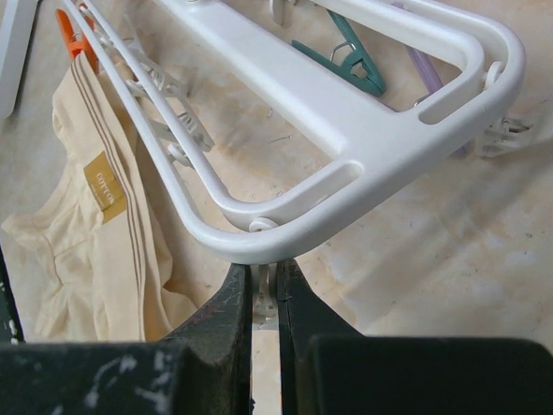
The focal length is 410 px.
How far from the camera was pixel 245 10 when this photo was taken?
0.999 feet

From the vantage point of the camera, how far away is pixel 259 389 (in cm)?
23.4

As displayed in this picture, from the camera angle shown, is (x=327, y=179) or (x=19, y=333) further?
(x=19, y=333)

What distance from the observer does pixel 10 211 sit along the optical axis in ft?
1.350

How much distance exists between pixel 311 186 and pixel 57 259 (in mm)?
305

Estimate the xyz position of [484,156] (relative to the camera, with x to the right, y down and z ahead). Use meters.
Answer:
(0.104, -0.025, 0.200)

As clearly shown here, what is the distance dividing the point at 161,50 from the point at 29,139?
0.189 metres

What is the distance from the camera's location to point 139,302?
251mm

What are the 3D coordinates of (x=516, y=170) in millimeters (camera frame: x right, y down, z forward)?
(116, -18, 192)

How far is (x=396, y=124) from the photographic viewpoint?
13.7 centimetres

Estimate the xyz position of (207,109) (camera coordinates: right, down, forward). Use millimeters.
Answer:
(-51, -73, 303)

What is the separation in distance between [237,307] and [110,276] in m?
0.209

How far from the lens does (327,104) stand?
0.511ft

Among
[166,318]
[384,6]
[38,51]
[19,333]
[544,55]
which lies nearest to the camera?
[384,6]

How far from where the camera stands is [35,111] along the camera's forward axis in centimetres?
42.9

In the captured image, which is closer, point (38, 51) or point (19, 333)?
point (19, 333)

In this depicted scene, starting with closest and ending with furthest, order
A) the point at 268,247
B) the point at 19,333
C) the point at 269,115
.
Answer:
the point at 268,247, the point at 269,115, the point at 19,333

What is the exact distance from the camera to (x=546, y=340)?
17.2 centimetres

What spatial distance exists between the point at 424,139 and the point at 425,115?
1.2cm

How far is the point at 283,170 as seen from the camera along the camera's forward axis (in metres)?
0.257

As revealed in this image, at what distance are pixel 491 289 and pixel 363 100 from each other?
110 millimetres

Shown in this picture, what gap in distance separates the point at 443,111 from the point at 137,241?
20.8 cm

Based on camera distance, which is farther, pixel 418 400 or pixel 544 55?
pixel 544 55
